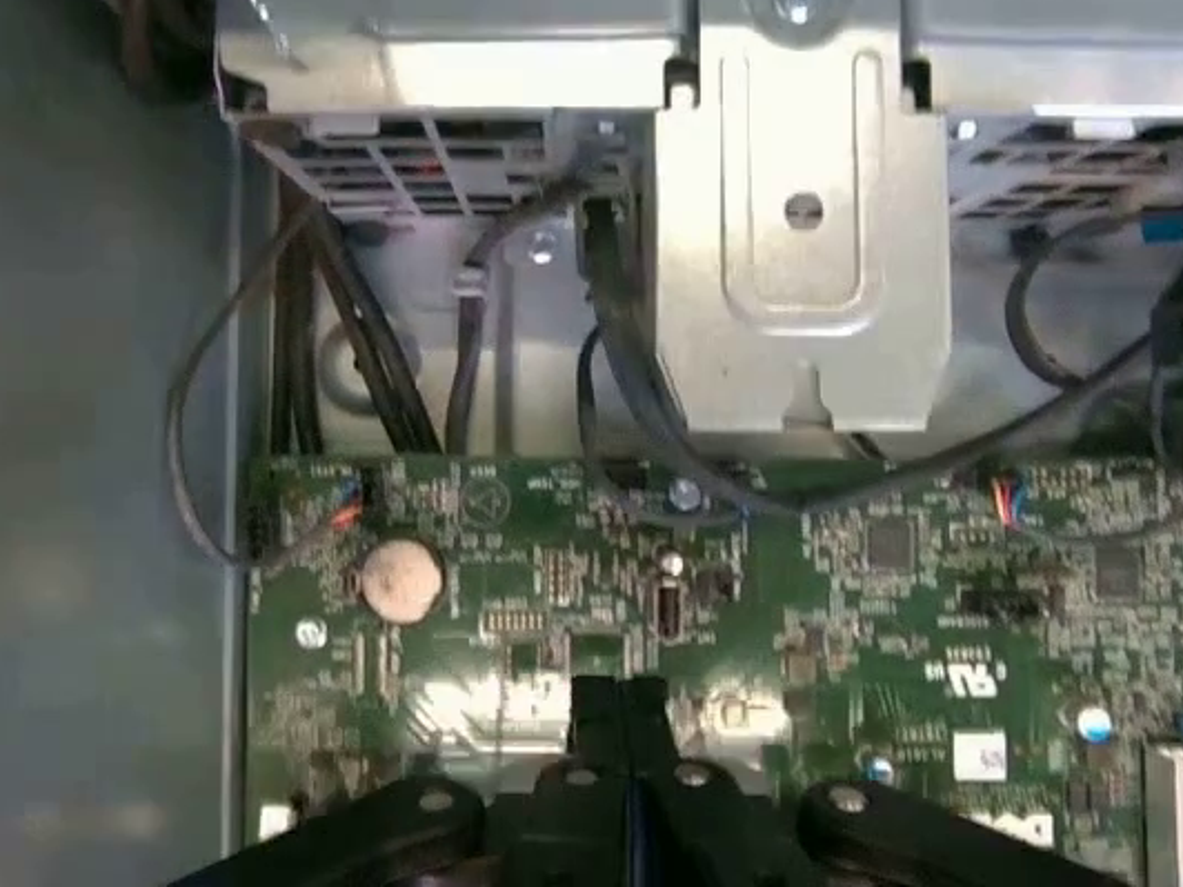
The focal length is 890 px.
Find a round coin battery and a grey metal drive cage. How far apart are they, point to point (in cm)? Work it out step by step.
Round coin battery: pixel (399, 583), depth ≈ 21.6 cm
Grey metal drive cage: pixel (803, 198), depth ≈ 14.4 cm
Offset across the image ≈ 11.3 cm
Depth offset = 21.6 - 14.4 = 7.2 cm
Total distance = sqrt(offset across the image^2 + depth offset^2) = sqrt(11.3^2 + 7.2^2) = 13.4 cm
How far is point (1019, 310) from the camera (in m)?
0.214
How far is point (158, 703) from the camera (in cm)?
17.8
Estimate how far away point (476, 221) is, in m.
0.234
